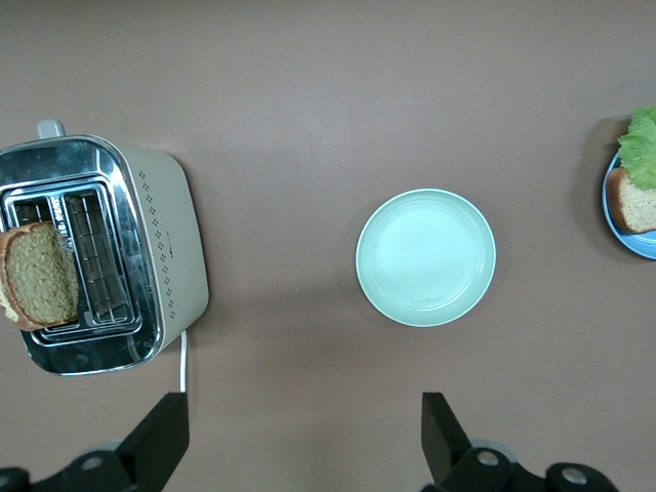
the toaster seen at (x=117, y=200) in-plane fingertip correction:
20.6 cm to the left, 9.2 cm up.
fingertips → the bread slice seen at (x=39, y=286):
36.1 cm.
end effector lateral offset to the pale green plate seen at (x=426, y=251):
14.9 cm to the right.
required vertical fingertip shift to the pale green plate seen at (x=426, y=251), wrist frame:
2.4 cm up.
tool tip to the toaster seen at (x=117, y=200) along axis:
24.3 cm.
